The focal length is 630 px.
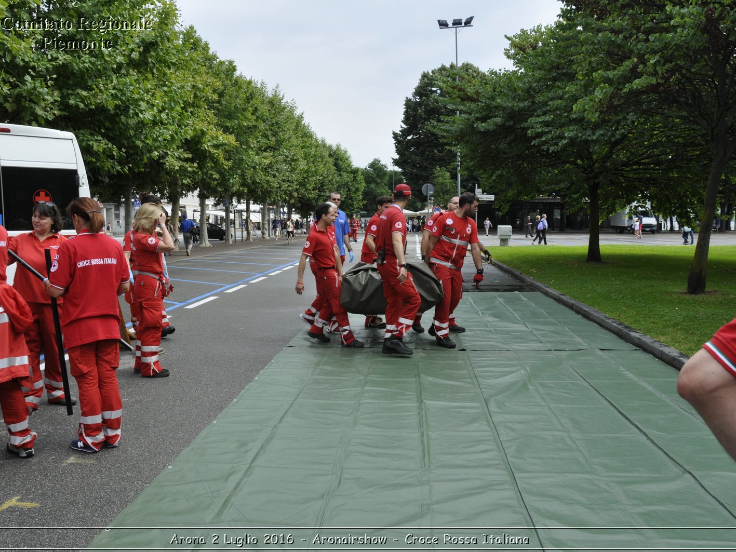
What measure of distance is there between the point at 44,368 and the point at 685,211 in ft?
64.0

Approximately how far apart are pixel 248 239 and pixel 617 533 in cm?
4368

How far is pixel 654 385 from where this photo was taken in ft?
19.3

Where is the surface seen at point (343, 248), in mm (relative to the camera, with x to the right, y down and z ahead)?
(-443, -477, 11047)

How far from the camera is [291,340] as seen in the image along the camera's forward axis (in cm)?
822

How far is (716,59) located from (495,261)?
11604 mm

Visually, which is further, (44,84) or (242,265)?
(242,265)

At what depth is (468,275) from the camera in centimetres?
1776

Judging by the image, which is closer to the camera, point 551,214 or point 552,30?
point 552,30

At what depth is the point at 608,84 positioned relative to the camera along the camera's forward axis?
1142 cm

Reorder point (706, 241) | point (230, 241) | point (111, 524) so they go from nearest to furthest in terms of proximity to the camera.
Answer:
1. point (111, 524)
2. point (706, 241)
3. point (230, 241)

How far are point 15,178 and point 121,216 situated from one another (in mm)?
59137

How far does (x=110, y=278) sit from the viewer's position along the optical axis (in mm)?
4402

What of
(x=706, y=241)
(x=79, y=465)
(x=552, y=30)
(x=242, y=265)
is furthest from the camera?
(x=242, y=265)

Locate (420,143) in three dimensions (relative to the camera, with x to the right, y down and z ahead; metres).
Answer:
(5.65, -14.22, 67.13)

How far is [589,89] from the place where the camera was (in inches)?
519

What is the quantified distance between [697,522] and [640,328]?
5.36 meters

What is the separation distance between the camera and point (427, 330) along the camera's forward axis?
30.3 ft

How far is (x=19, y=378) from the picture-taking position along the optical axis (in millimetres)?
4045

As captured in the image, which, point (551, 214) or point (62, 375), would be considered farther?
point (551, 214)

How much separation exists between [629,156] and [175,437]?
16.0 m

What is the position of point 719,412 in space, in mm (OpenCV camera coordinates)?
(833, 323, 1509)

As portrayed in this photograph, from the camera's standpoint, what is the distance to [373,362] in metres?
6.91
